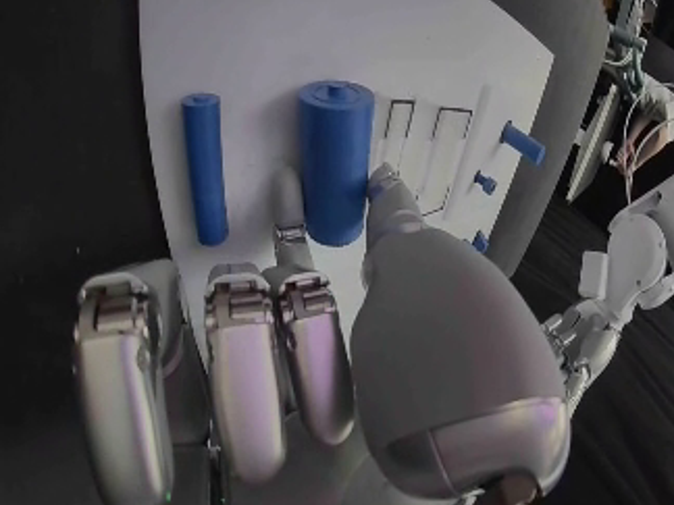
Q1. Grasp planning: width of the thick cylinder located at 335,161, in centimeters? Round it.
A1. roughly 3 cm

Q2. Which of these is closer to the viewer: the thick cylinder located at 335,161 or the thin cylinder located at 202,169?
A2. the thin cylinder

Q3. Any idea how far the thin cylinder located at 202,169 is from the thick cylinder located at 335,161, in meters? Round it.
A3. roughly 0.05 m

